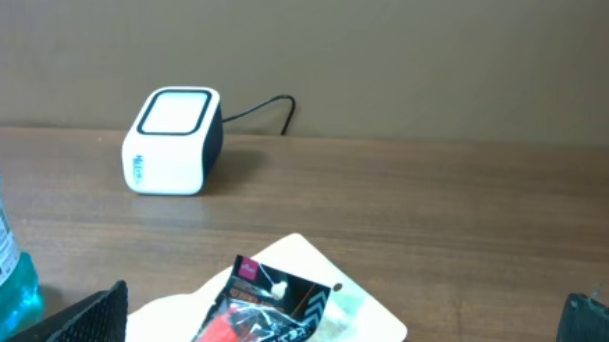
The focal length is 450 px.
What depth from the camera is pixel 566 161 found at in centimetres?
54.2

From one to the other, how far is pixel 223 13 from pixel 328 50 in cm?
14.5

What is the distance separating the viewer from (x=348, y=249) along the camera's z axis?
414 millimetres

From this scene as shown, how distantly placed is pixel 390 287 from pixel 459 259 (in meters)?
0.07

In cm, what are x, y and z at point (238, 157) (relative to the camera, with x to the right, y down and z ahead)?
(-8.4, -1.7, 59.1)

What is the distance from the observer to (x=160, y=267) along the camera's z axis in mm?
408

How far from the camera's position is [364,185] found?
51.5cm

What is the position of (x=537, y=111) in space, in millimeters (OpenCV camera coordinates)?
(312, -79, 576)

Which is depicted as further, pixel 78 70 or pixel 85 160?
pixel 78 70

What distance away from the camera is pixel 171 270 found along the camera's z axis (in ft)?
1.32

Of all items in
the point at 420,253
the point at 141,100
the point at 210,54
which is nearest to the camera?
the point at 420,253

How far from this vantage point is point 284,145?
2.035ft

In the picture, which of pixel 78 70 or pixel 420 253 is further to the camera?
pixel 78 70

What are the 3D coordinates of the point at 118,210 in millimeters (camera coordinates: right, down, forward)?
(-193, 41, 492)

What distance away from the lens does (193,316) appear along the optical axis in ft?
1.04

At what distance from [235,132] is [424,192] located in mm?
303

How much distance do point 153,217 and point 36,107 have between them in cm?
36.8

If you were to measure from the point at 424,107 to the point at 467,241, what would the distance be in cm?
24.0

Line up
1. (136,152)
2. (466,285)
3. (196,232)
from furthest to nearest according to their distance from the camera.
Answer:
1. (136,152)
2. (196,232)
3. (466,285)

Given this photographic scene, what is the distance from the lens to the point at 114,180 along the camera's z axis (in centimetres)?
55.2

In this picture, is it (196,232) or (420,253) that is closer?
(420,253)

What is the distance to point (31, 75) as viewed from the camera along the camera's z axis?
0.68 m

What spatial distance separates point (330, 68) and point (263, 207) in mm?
223
